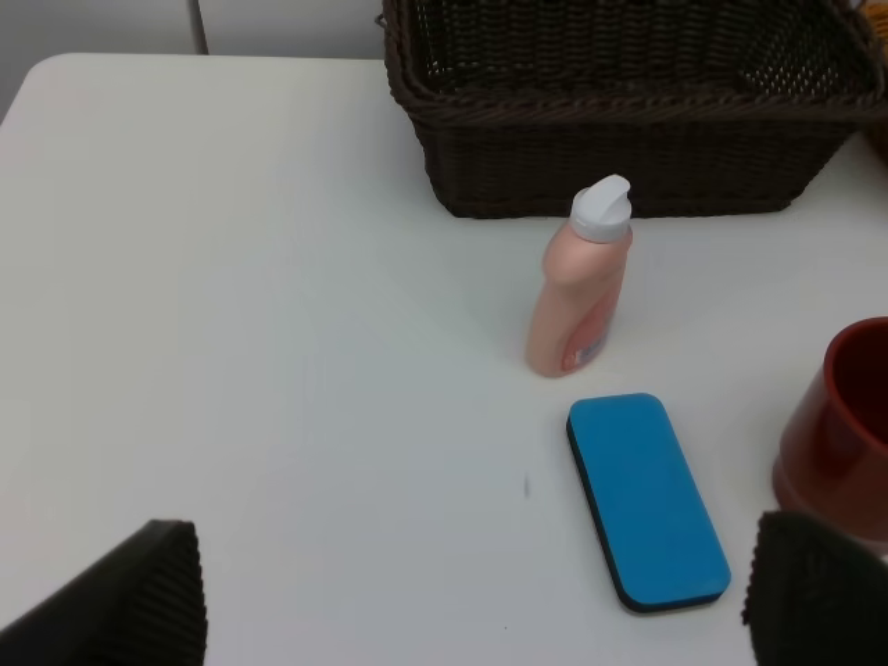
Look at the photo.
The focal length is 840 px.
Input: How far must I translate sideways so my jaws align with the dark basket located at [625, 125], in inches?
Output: Right by 4 in.
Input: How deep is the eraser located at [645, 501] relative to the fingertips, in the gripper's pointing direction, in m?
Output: Roughly 0.25 m.
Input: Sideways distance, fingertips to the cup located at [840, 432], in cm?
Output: Right by 16 cm.
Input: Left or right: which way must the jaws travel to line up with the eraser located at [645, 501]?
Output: Right.
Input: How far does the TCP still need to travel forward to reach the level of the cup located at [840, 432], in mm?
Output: Roughly 217 mm.
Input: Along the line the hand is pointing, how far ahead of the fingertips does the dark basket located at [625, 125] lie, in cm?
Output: Roughly 39 cm.
